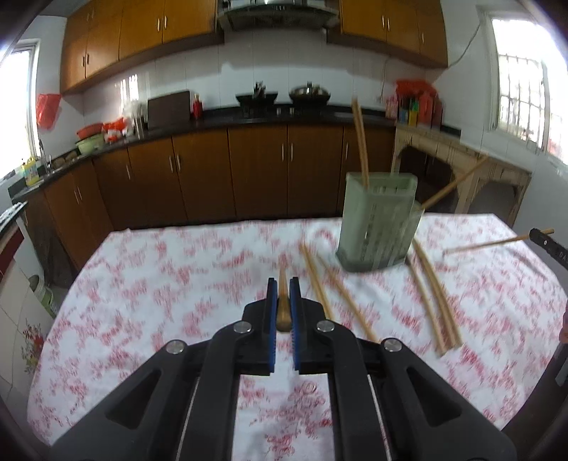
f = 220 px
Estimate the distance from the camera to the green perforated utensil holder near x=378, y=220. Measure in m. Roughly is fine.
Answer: 0.3 m
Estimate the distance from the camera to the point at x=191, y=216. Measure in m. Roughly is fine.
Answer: 1.5 m
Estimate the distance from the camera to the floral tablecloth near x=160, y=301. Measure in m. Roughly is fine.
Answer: 0.3 m
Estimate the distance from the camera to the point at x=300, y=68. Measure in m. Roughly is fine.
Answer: 1.5 m
